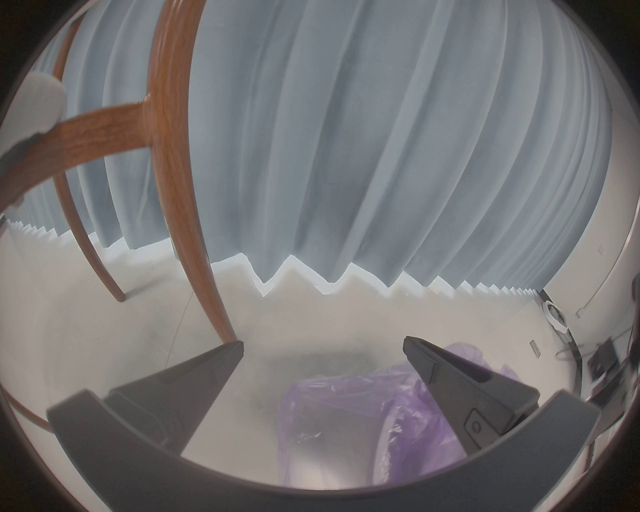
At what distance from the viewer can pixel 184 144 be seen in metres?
0.080

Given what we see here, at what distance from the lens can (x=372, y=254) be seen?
1.761 feet

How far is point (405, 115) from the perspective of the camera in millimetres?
238

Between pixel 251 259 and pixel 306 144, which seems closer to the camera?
pixel 306 144

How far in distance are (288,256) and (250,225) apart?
162 millimetres

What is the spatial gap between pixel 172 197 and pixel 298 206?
32.4 centimetres

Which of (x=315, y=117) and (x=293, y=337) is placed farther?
(x=293, y=337)

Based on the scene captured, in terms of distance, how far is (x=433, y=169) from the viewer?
13.24 inches

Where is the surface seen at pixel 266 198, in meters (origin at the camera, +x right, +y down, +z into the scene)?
(-0.097, -0.104, 0.295)

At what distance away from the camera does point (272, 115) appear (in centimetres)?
22.5

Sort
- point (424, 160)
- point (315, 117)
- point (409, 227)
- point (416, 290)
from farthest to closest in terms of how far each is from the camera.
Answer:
point (416, 290)
point (409, 227)
point (424, 160)
point (315, 117)

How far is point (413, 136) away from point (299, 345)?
0.557m

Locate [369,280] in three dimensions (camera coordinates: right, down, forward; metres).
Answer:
(0.171, 0.082, 0.580)

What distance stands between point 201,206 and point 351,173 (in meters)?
0.320

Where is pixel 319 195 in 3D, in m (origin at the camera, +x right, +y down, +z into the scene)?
(-0.001, -0.147, 0.401)

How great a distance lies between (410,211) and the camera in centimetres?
41.3

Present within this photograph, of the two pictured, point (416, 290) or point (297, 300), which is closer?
point (297, 300)

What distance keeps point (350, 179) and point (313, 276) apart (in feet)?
0.992

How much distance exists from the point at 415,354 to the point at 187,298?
0.483m

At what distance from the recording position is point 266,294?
44.4 cm

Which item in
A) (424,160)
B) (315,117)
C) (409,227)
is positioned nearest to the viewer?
(315,117)

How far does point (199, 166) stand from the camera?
25.6 centimetres

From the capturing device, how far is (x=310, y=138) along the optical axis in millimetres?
291
